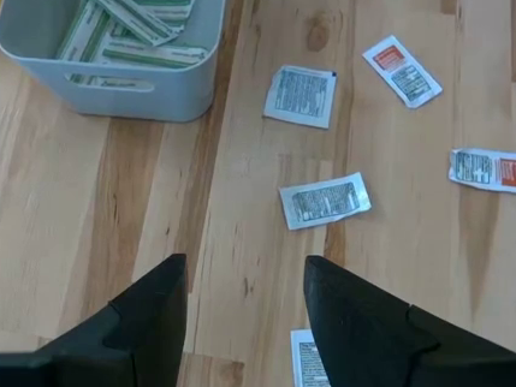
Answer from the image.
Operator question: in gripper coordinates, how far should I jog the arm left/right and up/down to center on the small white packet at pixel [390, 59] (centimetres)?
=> 13.0 to the right / 6.2 up
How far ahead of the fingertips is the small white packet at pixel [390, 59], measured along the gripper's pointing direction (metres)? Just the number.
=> 0.239
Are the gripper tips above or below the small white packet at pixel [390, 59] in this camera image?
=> below
